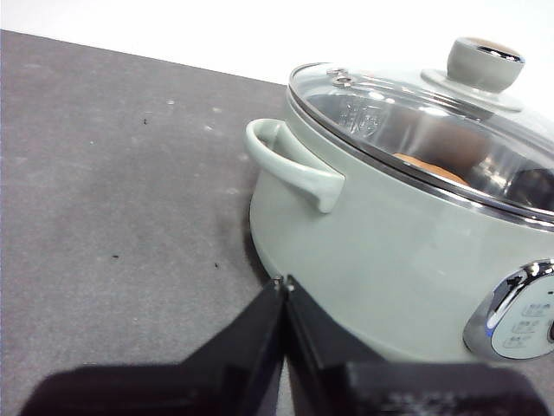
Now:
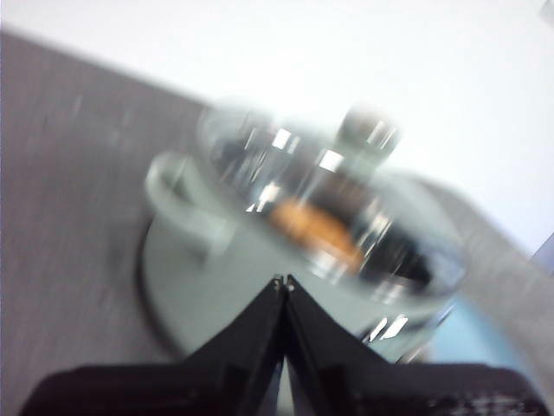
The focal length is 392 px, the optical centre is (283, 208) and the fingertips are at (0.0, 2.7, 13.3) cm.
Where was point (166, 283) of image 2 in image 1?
[277, 242]
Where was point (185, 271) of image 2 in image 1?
[298, 225]
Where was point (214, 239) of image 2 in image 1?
[323, 190]
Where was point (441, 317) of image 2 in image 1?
out of view
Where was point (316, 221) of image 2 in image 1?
[432, 167]
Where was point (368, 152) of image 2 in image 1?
[483, 87]
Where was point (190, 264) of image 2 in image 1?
[302, 217]
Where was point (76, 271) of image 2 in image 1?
[189, 245]
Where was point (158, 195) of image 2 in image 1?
[257, 151]
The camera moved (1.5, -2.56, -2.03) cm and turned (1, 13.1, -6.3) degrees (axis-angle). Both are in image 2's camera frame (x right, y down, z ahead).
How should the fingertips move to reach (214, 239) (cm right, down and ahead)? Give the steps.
Same point in image 1: (323, 190)
Lens distortion: small
With the camera's turn undone = (323, 190) rotated by (-1, -13.1, 6.3) degrees = (235, 196)
Disparity in y = 196 - 239 = -43 px
Pixels from centre = 196 - 208 = -12 px
Depth = (focal length · move down - pixels from centre · move ahead) / disparity = (392 · (-2.56) - (-12) · (-2.03)) / (-43) = (-1003.52 - 24.36) / (-43) = -1027.88 / (-43) = 23.9 cm
Right of the camera = (x - centre x) · depth / focal length = (214 - 283) · 23.9 / 392 = -4.2 cm
Down from the camera = (y - centre y) · depth / focal length = (239 - 208) · 23.9 / 392 = 1.9 cm
From the fingertips = (right, down, depth) - fingertips = (-4.2, 1.9, 23.9) - (0.0, 2.7, 13.3) = (-4.2, -0.8, 10.6) cm
Between the fingers? no
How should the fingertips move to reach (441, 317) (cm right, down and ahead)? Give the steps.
Same point in image 1: out of view, so can't triangulate
Estimated depth ≈ 30.0 cm
Right of the camera = (x - centre x) · depth / focal length = (441 - 283) · 30.0 / 392 = 12.1 cm
Down from the camera = (y - centre y) · depth / focal length = (317 - 208) · 30.0 / 392 = 8.3 cm
From the fingertips = (right, down, depth) - fingertips = (12.1, 8.3, 30.0) - (0.0, 2.7, 13.3) = (12.1, 5.6, 16.7) cm
Between the fingers? no
